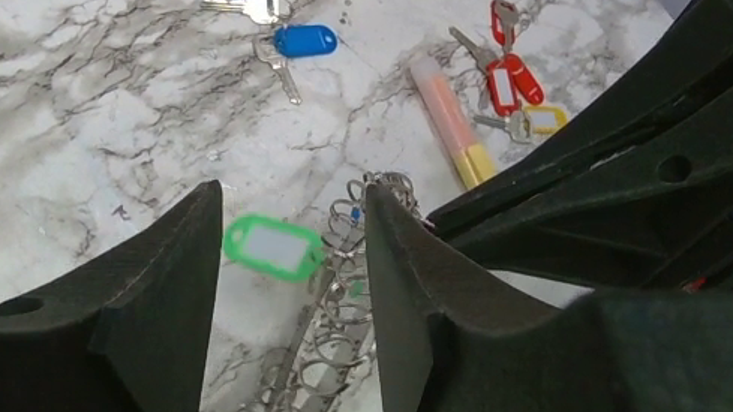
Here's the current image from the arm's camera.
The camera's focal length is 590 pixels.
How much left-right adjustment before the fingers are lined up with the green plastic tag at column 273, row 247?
left 20 millimeters

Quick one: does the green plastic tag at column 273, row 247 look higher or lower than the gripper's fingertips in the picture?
lower

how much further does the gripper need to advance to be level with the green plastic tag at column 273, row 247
around 80 millimeters

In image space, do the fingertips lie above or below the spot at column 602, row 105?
below

